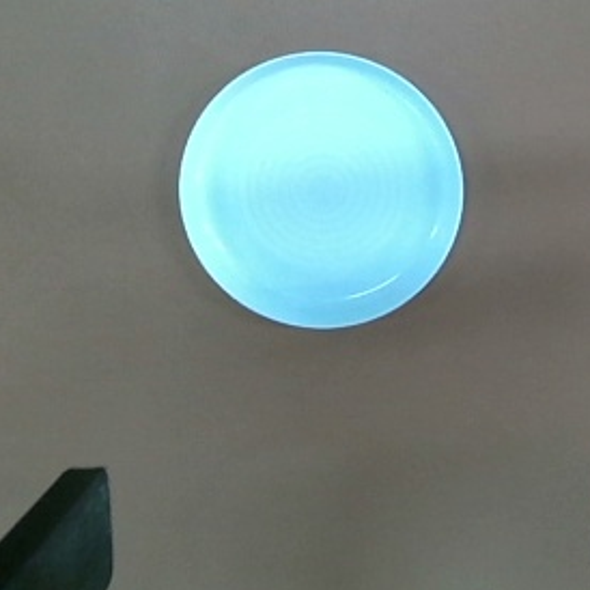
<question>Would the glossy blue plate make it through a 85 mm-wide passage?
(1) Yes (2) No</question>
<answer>2</answer>
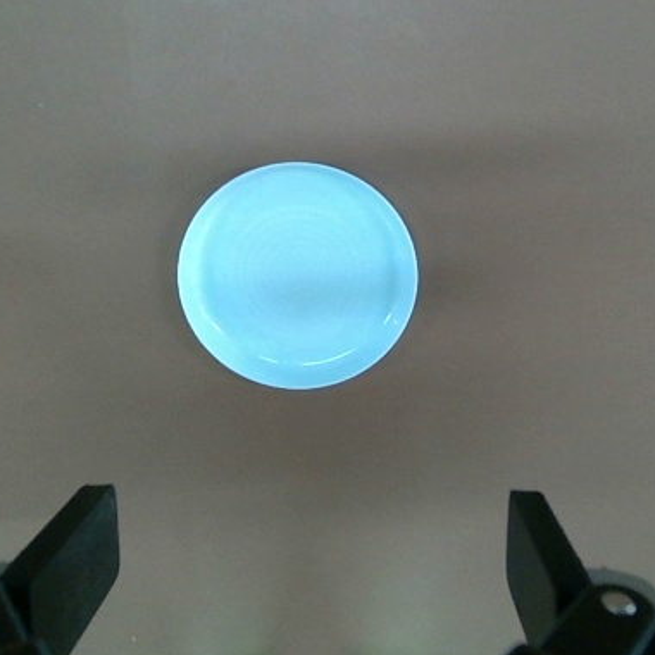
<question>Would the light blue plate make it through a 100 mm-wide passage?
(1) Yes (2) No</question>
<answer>2</answer>
